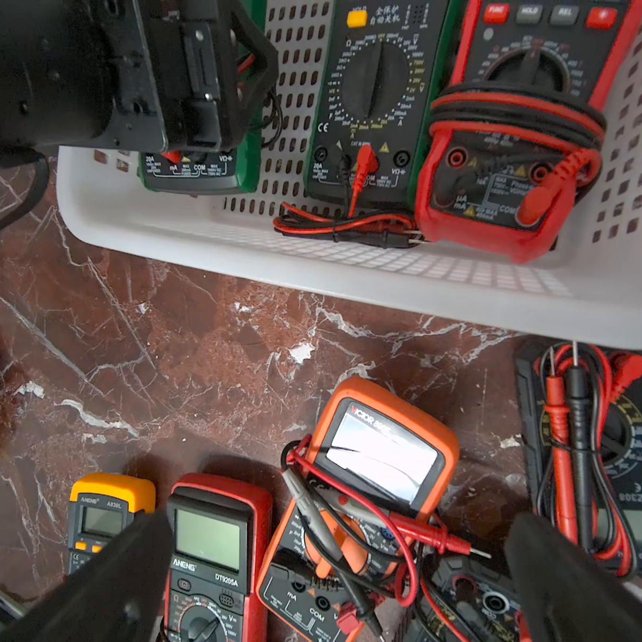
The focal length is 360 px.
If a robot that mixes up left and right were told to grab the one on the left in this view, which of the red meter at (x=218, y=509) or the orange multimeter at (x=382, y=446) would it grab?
the orange multimeter
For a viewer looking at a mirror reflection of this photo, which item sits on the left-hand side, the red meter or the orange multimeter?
the orange multimeter
